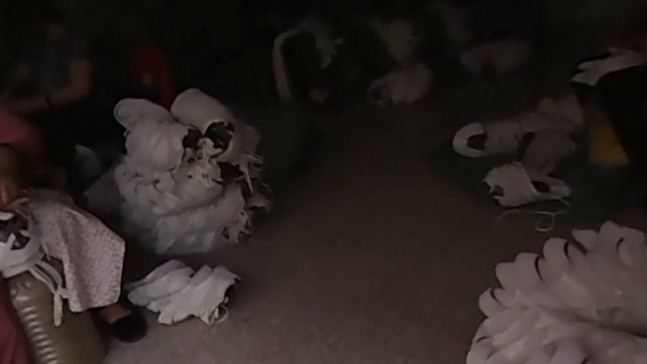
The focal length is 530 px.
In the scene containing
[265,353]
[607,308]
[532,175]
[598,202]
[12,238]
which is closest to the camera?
[607,308]

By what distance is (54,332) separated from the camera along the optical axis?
4.094ft

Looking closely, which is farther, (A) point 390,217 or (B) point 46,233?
(A) point 390,217

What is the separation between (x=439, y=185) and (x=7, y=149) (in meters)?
1.206

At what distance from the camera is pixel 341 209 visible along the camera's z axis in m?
1.873

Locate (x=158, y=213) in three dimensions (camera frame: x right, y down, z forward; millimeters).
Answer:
(-537, 104, 1727)

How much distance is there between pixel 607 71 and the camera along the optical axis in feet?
4.773

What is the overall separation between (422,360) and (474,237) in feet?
1.671

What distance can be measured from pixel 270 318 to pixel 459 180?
2.393 feet

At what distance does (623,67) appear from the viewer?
1.414m

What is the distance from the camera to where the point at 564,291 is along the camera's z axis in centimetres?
90.0

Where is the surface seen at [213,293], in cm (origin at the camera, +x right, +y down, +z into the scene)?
(-30.4, 30.8, 146.7)

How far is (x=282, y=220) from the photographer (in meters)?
1.909

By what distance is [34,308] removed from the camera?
4.019ft

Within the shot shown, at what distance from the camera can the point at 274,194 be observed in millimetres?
1947

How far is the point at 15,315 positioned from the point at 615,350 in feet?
3.925

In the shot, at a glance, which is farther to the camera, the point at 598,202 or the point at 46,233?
the point at 598,202

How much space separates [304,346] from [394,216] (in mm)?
628

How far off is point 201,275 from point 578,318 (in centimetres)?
99.9

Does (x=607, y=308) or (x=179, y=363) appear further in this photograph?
(x=179, y=363)

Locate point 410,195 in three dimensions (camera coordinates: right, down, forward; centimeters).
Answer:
(29.6, 4.6, 181.1)

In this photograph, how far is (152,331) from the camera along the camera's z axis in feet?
4.853

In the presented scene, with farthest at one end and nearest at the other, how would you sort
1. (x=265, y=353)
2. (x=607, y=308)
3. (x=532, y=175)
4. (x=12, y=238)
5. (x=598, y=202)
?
(x=532, y=175) > (x=598, y=202) > (x=265, y=353) > (x=12, y=238) > (x=607, y=308)
